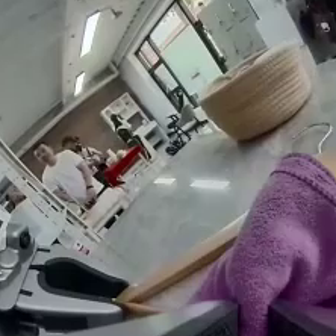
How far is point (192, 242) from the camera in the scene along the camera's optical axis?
9.42 inches

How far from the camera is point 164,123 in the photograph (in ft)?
19.867

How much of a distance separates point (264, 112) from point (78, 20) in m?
3.907

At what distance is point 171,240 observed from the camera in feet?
0.906

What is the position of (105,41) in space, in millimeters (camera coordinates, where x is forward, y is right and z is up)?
(4682, -1411, 2560)

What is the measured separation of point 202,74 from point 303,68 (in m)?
4.693

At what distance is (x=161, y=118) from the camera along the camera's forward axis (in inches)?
236.46

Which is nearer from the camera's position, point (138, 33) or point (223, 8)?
point (223, 8)

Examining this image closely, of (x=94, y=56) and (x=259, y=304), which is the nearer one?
(x=259, y=304)

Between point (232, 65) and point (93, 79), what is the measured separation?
382.5cm

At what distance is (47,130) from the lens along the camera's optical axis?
5.575 m

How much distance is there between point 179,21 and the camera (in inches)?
164.54

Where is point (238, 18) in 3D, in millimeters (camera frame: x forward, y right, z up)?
(2566, 752, 1918)

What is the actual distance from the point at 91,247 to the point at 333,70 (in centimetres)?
142.5

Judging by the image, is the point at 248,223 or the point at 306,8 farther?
the point at 306,8

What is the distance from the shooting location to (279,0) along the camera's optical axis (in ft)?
6.573

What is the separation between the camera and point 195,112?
438.9 centimetres
